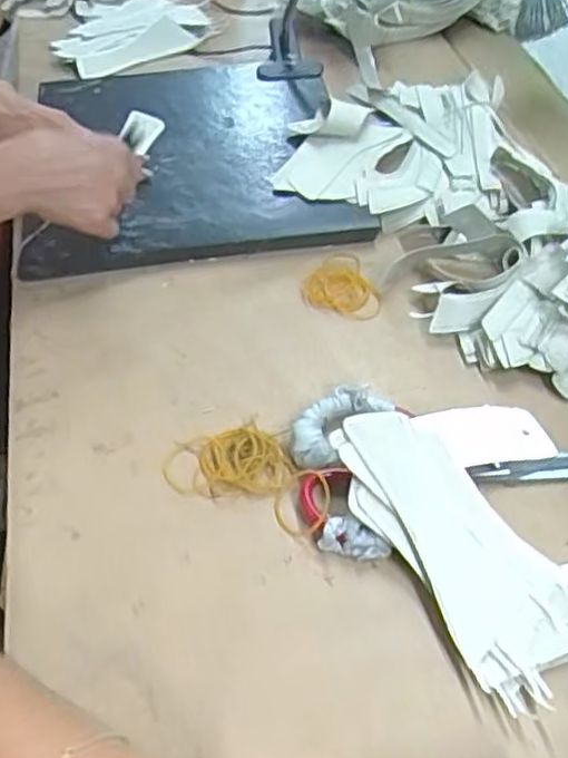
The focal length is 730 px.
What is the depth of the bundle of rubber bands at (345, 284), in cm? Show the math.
Edges: (301, 293), (377, 294)
Actual span ≈ 6.5 cm
Span in pixels = sqrt((377 - 301)^2 + (294 - 293)^2) = 76 px
Distance from the camera = focal length * actual span / span in pixels = 730 * 6.5 / 76 = 62.4 cm
